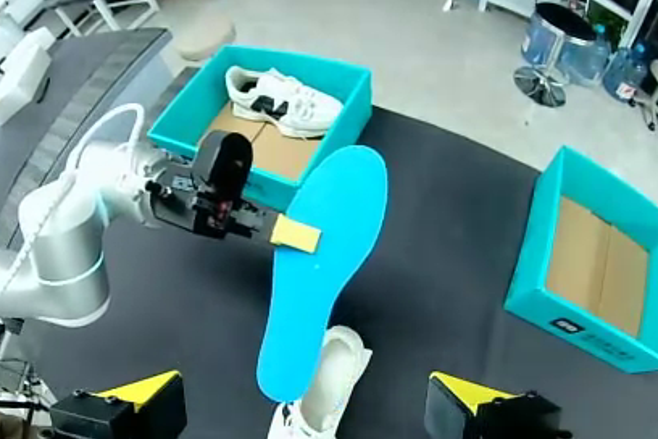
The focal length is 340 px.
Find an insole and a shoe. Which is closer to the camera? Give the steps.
Insole: pixel (341, 200), depth ~ 30.7 cm
Shoe: pixel (302, 434), depth ~ 41.2 cm
Compare the depths: 30.7 < 41.2
Closer: insole
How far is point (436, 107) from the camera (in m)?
1.639
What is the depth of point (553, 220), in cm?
43.4
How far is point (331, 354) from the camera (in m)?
0.495
